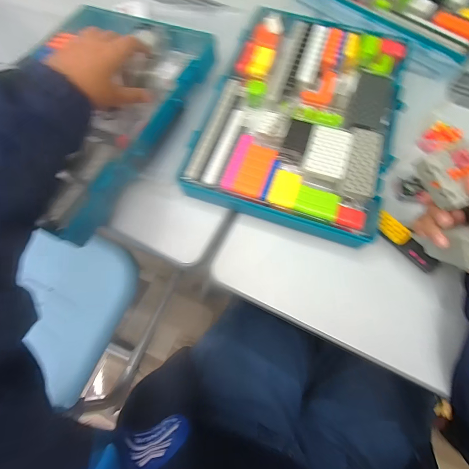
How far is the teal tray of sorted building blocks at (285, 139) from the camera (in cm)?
39.7
